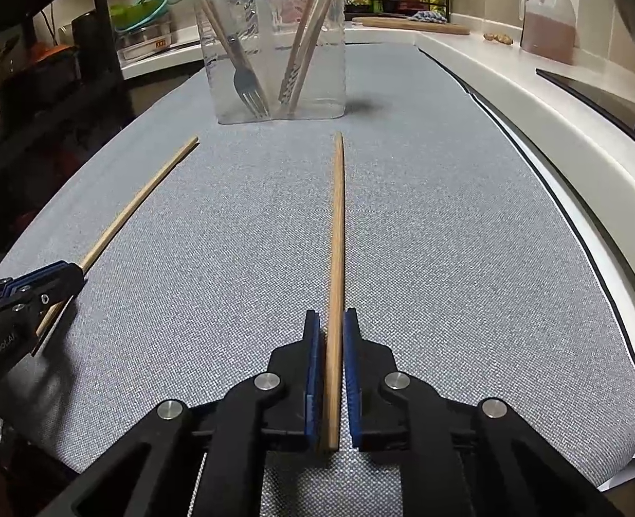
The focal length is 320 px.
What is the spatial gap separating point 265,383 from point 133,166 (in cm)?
28.3

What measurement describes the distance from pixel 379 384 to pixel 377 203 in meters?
0.13

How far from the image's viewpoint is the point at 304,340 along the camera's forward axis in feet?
0.34

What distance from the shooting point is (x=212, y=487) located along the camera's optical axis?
1.85 inches

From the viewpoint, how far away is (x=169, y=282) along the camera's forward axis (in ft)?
0.52

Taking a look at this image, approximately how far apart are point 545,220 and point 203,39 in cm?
34.3

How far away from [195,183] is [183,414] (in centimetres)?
19.7

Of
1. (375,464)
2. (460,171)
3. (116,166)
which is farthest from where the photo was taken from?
(116,166)

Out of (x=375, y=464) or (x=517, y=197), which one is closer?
(x=375, y=464)

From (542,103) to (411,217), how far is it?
0.551ft

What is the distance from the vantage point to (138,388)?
0.11m

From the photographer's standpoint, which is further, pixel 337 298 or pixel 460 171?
pixel 460 171

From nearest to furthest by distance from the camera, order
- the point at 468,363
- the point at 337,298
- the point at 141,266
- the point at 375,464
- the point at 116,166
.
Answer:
the point at 375,464 → the point at 468,363 → the point at 337,298 → the point at 141,266 → the point at 116,166

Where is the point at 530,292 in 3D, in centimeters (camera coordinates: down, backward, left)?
(1.8, -13.2, -10.7)

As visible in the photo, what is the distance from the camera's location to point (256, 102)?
29.6 centimetres

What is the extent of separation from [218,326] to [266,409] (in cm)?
7.1

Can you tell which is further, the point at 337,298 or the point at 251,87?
the point at 251,87

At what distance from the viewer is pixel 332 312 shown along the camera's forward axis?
0.445 ft

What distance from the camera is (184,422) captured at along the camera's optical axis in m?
0.07

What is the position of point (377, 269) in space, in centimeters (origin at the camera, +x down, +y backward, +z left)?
(0.5, -15.4, -2.9)

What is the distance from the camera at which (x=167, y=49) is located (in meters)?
1.01

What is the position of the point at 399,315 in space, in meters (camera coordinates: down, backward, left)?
(0.025, -0.134, -0.036)

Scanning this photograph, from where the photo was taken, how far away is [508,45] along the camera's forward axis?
22.55 inches
